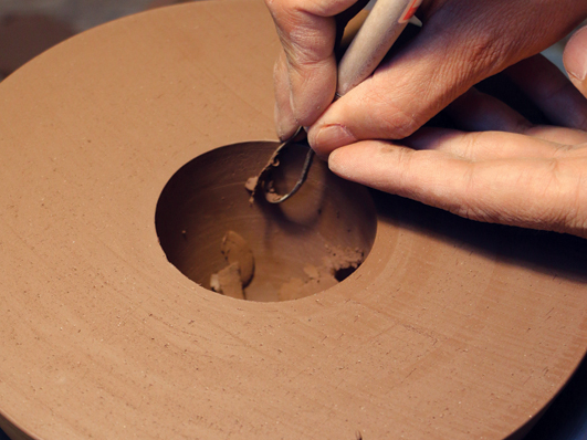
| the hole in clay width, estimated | 8.6cm. |
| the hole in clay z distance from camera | 47.5cm. |
